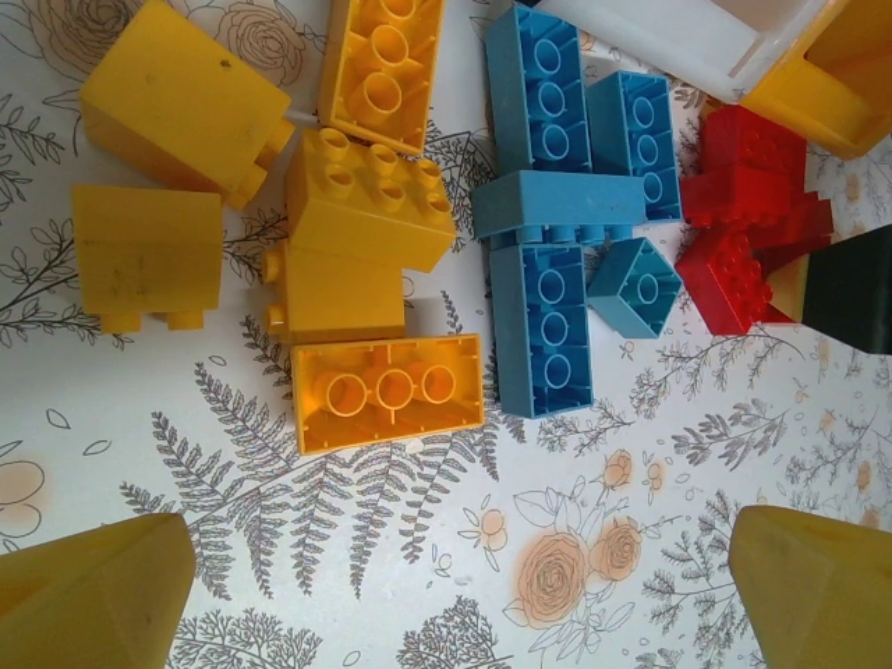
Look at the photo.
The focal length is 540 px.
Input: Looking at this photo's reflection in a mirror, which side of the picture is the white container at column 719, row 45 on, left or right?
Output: left
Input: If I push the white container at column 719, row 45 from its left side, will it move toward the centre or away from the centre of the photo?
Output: away from the centre
